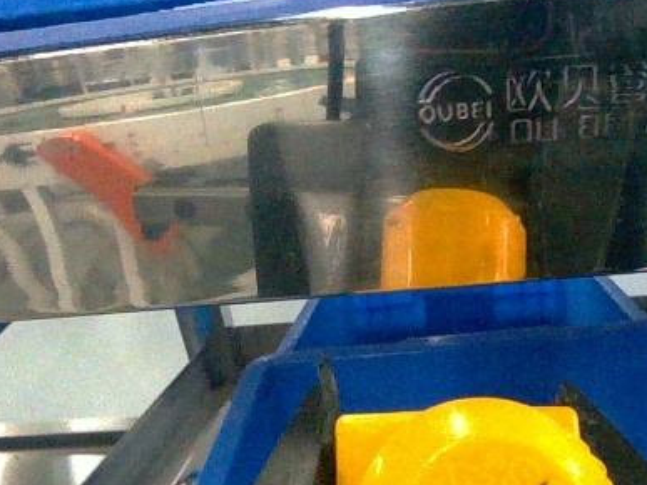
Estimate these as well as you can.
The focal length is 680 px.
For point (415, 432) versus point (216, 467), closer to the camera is point (415, 432).
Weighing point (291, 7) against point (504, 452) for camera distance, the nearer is point (504, 452).
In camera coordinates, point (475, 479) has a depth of 0.068 meters.
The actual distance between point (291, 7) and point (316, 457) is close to 0.092 meters.
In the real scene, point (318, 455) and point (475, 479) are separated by 0.017 meters, point to point.
